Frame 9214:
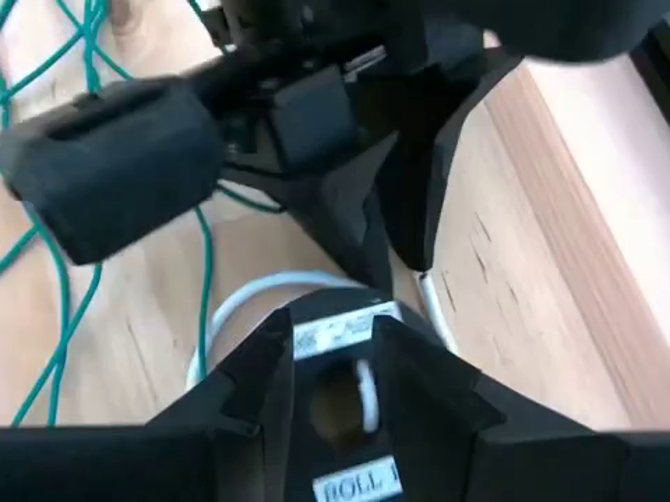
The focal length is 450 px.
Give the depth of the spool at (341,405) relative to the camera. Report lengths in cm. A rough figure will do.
13 centimeters
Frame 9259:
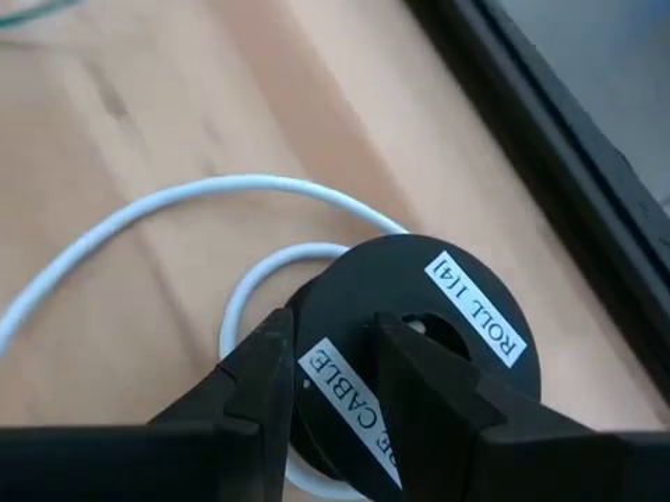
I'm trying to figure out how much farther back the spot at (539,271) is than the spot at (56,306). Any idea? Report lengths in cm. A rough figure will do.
6 centimeters
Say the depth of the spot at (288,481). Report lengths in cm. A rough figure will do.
12 centimeters
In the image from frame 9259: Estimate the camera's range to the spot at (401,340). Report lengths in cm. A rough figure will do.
9 centimeters
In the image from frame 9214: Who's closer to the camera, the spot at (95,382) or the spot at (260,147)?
the spot at (260,147)
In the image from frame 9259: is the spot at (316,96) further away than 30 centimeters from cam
nope
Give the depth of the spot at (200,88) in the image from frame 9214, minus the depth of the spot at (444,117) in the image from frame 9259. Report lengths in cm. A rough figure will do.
-8 centimeters
